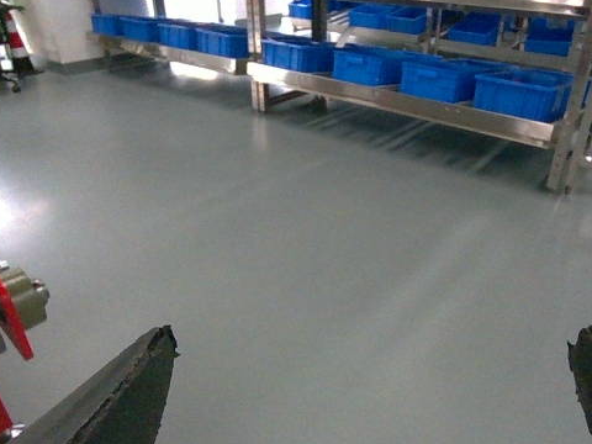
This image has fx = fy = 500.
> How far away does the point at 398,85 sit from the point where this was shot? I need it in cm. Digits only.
266.9
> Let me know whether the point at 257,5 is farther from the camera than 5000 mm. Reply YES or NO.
NO
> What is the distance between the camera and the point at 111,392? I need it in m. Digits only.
0.078
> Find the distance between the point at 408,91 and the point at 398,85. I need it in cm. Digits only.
17.9
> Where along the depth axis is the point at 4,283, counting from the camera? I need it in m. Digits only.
0.511
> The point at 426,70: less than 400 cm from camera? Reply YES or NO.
YES
